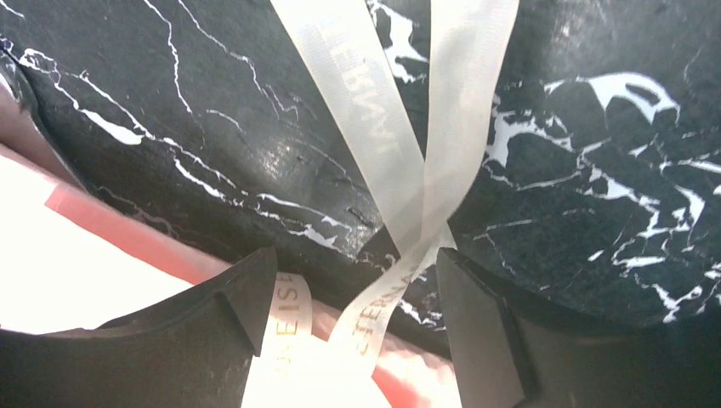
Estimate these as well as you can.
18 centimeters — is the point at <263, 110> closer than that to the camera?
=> Yes.
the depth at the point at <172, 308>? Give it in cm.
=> 8.6 centimeters.
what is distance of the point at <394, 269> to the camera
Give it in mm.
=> 162 millimeters.
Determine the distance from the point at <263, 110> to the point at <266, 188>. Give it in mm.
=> 36 millimeters.
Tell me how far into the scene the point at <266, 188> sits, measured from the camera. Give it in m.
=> 0.161 meters.
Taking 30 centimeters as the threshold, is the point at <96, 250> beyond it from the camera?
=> No.
